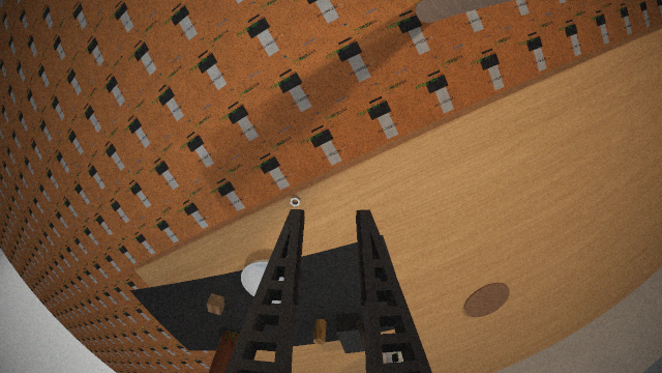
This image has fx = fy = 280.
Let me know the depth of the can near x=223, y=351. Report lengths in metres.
About 0.501 m.
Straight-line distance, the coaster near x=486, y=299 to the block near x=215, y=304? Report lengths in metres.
About 0.536 m.
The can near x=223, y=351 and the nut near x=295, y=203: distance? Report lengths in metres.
About 0.386 m.
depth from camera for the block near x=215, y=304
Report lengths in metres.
About 0.484 m.
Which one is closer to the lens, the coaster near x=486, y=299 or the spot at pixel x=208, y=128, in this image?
The coaster near x=486, y=299.
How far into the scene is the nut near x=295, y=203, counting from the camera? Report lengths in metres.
About 0.397 m.
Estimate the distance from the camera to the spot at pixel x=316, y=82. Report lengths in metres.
About 0.998 m.
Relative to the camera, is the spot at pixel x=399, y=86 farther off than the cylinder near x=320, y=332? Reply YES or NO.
YES.
